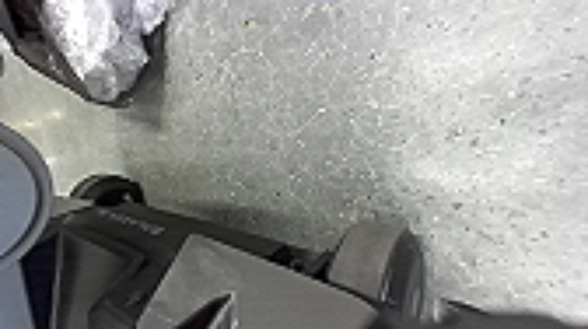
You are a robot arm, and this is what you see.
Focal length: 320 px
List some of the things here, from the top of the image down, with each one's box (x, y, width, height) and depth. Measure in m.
1. gray round plastic object: [0, 126, 52, 144]; 0.264 m
2. black wheeled cleaning machine: [0, 126, 424, 203]; 0.262 m

